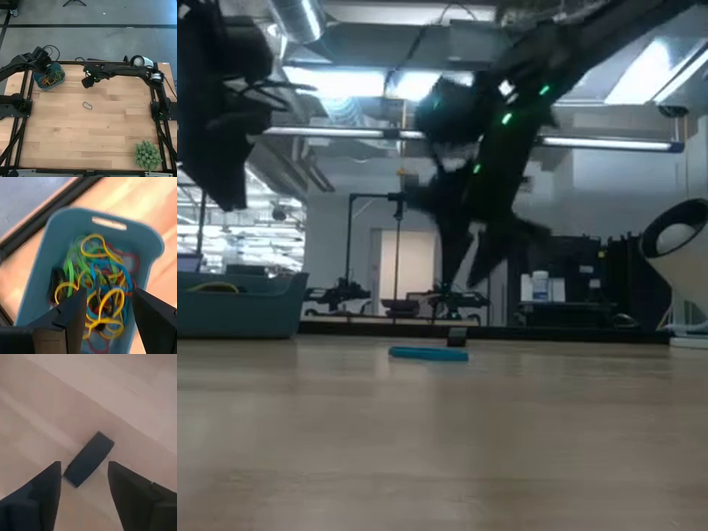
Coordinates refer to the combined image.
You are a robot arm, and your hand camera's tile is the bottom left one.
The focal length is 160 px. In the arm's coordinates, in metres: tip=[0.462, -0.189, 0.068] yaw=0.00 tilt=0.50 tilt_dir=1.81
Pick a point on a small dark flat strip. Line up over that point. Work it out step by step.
Small dark flat strip: pixel (88, 458)
Where the gripper would land: (83, 467)
Error right in the picture ≈ 0.005 m
Error up in the picture ≈ 0.008 m
Picture right, in the arm's axes = (cos(yaw), sin(yaw)) = (cos(0.00), sin(0.00)) = (1.000, 0.000)
Picture up, in the arm's axes = (-sin(yaw), cos(yaw)) = (0.000, 1.000)
Move = error right * picture right + error up * picture up = 0.005 * (1.000, 0.000) + 0.008 * (0.000, 1.000) = (0.005, 0.008) m
Target = tip + move = (0.462, -0.189) + (0.005, 0.008) = (0.467, -0.181) m
Distance to move = sqrt(0.005^2 + 0.008^2) = 0.009 m
Lined up already (within 0.02 m)? 0.009 < 0.02, so yes
